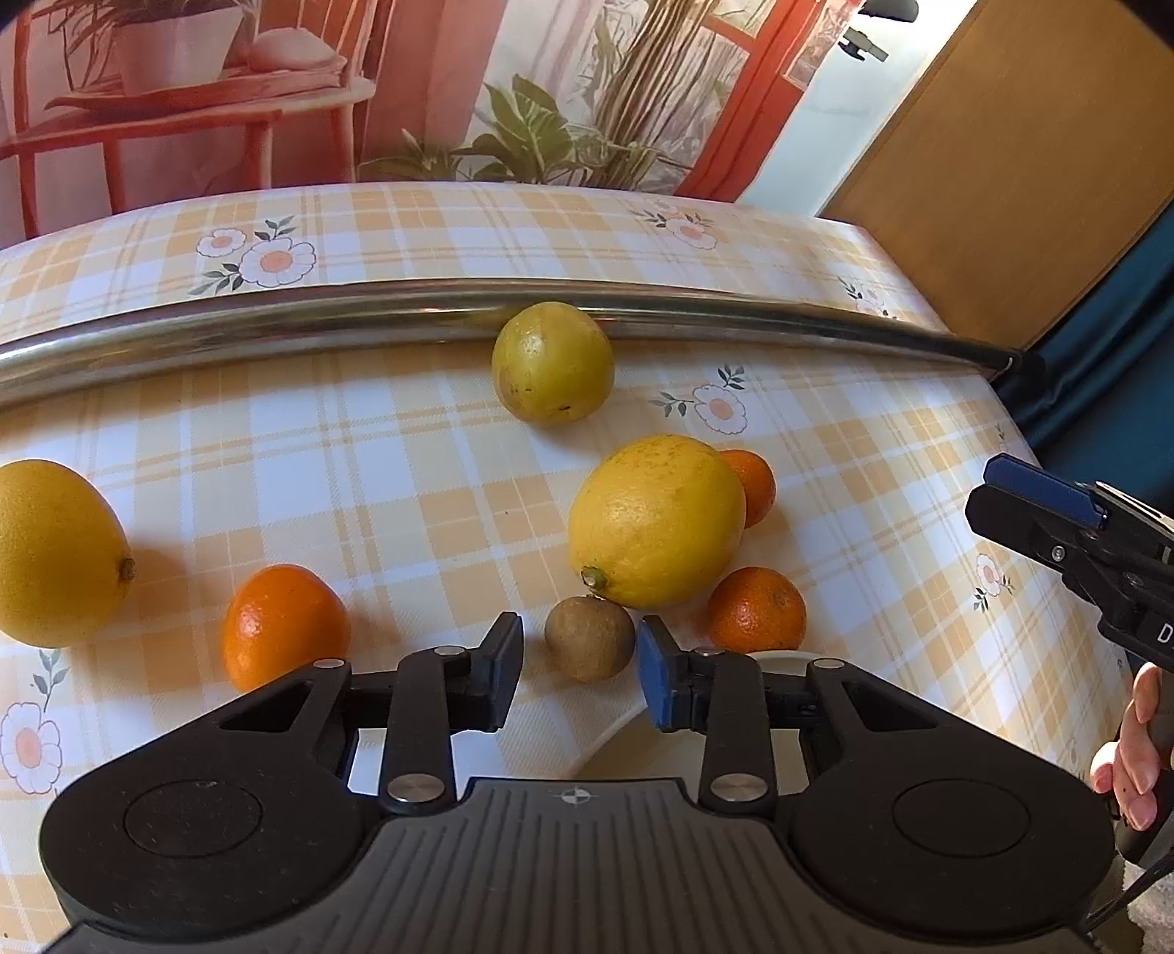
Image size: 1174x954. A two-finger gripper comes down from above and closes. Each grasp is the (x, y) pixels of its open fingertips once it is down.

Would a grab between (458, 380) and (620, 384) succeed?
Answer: Yes

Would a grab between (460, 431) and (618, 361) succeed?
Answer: Yes

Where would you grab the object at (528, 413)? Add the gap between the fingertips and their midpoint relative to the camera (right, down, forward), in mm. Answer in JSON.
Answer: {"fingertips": [[442, 381], [636, 393]], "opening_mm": 81, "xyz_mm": [-13, -43, 213]}

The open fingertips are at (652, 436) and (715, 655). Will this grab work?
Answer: Yes

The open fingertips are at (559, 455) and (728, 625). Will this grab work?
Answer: Yes

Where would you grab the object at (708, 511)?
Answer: [[550, 473], [697, 640]]

